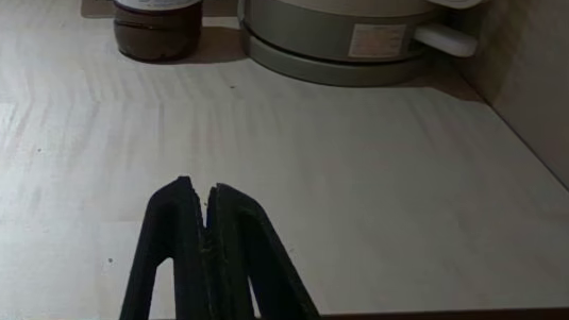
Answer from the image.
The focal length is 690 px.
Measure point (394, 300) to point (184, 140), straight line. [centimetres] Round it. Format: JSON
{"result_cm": 16}
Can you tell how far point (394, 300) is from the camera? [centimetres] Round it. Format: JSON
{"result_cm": 31}
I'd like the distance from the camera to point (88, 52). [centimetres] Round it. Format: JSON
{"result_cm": 50}
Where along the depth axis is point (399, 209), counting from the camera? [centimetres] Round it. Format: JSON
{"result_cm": 37}
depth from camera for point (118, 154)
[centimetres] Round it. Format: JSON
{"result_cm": 38}
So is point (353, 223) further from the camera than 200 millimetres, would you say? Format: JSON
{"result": true}
